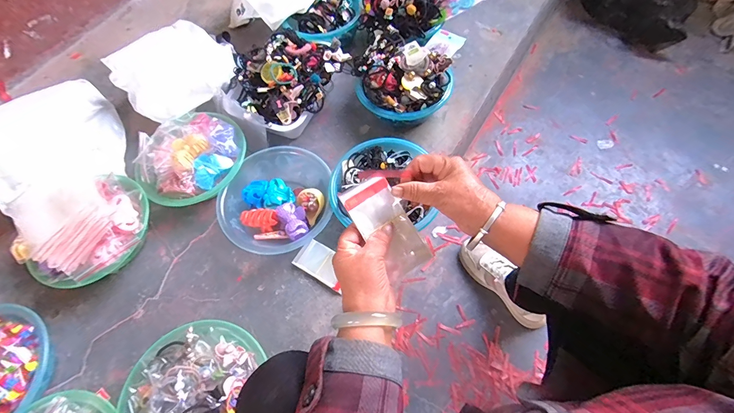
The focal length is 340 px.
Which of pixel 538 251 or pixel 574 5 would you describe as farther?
pixel 574 5

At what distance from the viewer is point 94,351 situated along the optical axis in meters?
0.64

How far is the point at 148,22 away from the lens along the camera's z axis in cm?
111.7

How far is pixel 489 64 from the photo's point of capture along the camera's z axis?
909mm

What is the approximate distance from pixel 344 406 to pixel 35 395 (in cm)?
61.1

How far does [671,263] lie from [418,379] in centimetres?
58.8

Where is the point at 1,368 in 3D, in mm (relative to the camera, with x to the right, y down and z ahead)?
(-599, 265, 555)

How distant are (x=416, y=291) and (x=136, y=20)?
4.061 feet

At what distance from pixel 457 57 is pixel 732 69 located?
91.5 centimetres

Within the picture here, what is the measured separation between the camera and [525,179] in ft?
3.16

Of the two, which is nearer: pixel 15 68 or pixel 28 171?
pixel 28 171

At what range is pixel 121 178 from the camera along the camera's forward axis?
73.6 centimetres

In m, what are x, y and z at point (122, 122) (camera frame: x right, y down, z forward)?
(-0.631, -0.216, 0.873)

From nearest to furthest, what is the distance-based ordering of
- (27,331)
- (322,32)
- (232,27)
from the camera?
(27,331), (322,32), (232,27)

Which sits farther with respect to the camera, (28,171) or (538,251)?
(28,171)

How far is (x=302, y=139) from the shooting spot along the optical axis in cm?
83.3

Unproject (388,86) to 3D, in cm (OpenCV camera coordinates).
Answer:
(5.0, -27.8, 78.5)

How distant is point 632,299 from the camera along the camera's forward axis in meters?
0.30

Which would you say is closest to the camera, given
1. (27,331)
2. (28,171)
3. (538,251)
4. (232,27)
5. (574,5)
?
(538,251)

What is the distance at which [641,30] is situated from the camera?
114.9 centimetres

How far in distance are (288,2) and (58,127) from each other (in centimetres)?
63.3

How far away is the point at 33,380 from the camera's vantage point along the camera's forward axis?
1.860 feet

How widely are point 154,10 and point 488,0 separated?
3.610 feet
